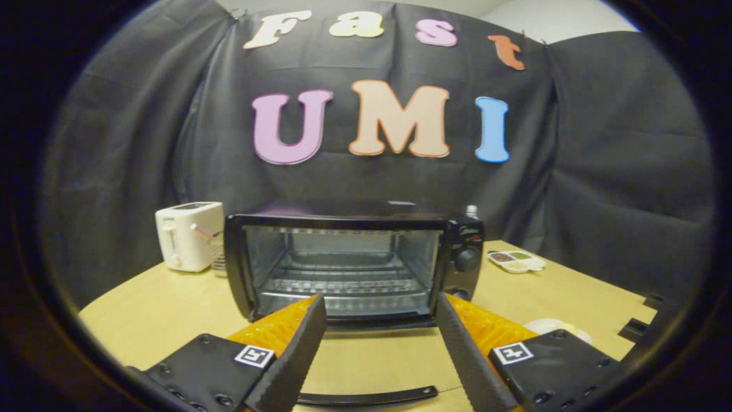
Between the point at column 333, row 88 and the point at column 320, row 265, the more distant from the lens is the point at column 333, row 88.
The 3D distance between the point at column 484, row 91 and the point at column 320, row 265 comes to ninety-five centimetres.
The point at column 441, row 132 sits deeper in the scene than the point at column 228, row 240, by fifty-two centimetres.
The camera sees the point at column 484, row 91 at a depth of seventy-five centimetres.
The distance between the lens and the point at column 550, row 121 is seventy-nine centimetres.
